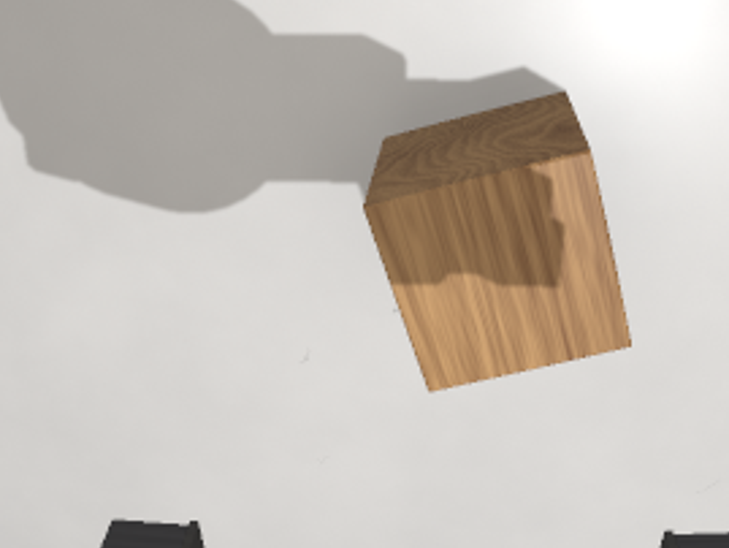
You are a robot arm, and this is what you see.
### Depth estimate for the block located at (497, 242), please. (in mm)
210 millimeters

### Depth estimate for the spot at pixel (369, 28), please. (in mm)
247 millimeters

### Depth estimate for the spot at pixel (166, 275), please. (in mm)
293 millimeters

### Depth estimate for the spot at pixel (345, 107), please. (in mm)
259 millimeters

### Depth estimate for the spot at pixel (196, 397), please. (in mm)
317 millimeters

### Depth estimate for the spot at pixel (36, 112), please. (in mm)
270 millimeters

